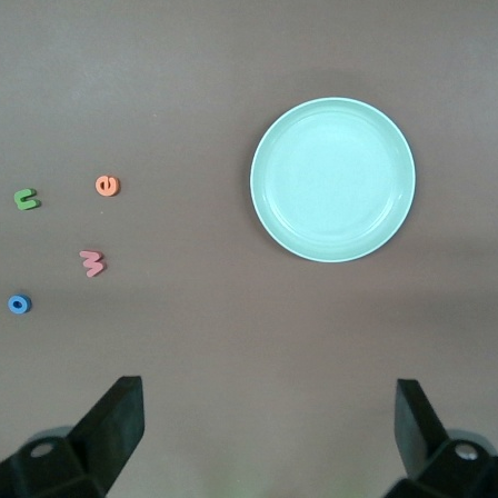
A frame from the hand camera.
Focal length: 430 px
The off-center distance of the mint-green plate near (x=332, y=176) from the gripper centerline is 5.3 centimeters right.
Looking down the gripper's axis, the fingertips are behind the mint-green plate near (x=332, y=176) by 38.4 centimeters.
